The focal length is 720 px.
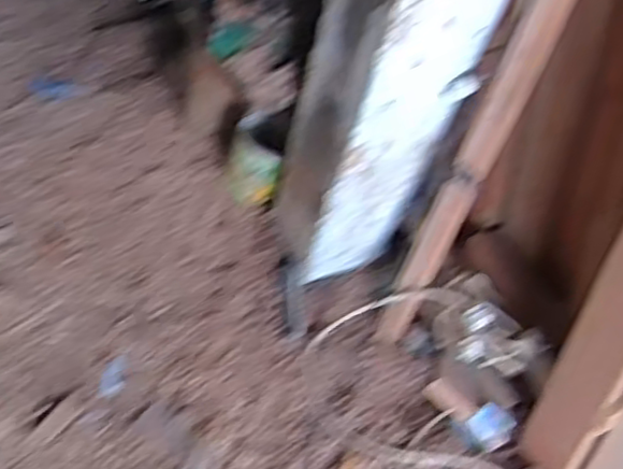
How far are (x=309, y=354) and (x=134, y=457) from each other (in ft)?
1.501

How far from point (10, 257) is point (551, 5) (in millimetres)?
1224

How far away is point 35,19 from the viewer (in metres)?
2.229

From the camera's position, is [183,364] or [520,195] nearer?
[183,364]

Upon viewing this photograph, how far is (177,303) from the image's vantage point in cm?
169.2

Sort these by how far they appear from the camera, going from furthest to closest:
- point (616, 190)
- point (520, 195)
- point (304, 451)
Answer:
point (520, 195)
point (616, 190)
point (304, 451)

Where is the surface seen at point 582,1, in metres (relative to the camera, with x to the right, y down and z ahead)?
(0.476, -0.412, 1.414)

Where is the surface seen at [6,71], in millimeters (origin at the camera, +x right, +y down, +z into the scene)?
(-932, -497, 2136)

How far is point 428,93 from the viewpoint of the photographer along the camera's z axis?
1484 mm

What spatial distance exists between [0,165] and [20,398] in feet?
2.494

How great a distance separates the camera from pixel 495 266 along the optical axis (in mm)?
1846

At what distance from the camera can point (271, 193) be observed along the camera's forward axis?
186.0 centimetres

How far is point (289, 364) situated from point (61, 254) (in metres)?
0.591

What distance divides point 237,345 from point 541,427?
25.45 inches

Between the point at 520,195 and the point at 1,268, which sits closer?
the point at 1,268

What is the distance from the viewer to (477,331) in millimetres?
1508

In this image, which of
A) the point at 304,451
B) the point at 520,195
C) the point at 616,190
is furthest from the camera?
the point at 520,195

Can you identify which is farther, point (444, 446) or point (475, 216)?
point (475, 216)

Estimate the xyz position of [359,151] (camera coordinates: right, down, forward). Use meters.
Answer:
(0.088, -0.162, 1.477)

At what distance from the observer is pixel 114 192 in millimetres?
1908

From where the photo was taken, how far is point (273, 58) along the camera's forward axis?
1.671 metres

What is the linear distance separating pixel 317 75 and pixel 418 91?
20.2cm

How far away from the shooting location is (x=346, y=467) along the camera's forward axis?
4.800 feet
